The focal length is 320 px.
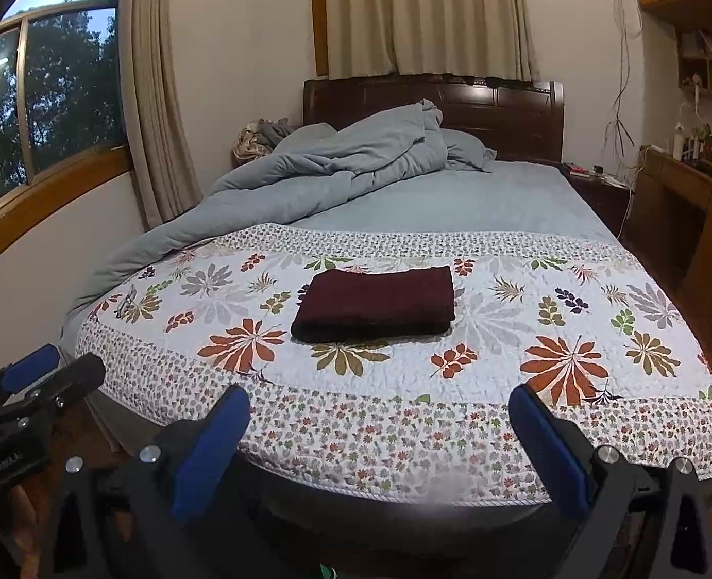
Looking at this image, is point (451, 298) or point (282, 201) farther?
point (282, 201)

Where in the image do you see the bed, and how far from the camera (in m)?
(481,205), 1.102 m

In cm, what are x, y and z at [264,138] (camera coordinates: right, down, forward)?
(-67.4, -108.3, 204.4)

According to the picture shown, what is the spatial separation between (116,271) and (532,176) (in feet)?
6.245

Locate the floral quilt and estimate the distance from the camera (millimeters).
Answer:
[558,324], 527 millimeters

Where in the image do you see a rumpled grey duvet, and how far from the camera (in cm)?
(337,169), 131.1 cm

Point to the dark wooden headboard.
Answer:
(507, 113)

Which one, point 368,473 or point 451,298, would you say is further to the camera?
point 451,298

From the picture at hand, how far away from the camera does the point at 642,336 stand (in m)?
0.445

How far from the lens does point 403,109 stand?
5.233 ft

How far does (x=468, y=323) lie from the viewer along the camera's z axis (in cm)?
57.5

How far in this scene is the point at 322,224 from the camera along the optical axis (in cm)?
113.6

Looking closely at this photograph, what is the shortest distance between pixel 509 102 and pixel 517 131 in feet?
0.660

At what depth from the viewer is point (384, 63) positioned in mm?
1709

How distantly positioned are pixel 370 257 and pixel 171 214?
1316mm

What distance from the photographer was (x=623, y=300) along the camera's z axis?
1.786 feet

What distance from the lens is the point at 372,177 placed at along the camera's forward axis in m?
1.333

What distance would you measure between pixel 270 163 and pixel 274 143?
0.870 m

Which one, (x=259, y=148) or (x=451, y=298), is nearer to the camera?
(x=451, y=298)

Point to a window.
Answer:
(43, 92)

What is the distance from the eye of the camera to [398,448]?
1.307 feet

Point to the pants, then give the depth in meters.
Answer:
(375,306), 0.569 meters

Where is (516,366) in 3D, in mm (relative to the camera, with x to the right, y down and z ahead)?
(265, 127, 465)
